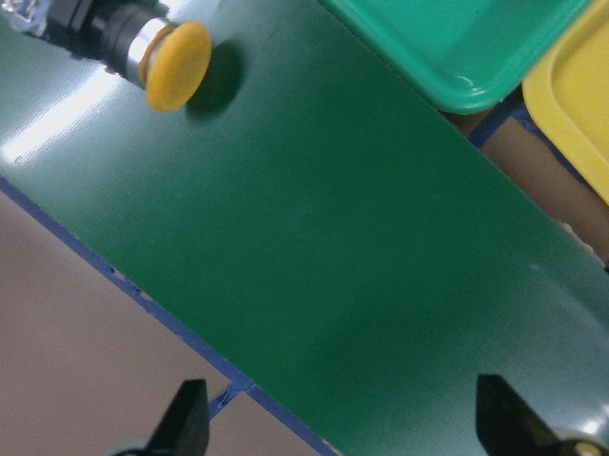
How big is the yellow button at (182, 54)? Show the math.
True span ≈ 3.6 cm
Endpoints: (161, 111), (195, 22)
Span in the image = √((195 - 161)² + (111 - 22)²) = 95 px
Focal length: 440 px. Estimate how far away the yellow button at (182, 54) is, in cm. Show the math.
Distance from the camera = focal length · true span / span in the image = 440 · 3.6 / 95 = 16.7 cm
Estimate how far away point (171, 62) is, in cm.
16.2
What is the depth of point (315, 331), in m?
0.210
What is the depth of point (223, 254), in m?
0.204
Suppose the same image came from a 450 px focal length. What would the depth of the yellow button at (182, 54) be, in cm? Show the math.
Distance from the camera = focal length · true span / span in the image = 450 · 3.6 / 95 = 17.1 cm
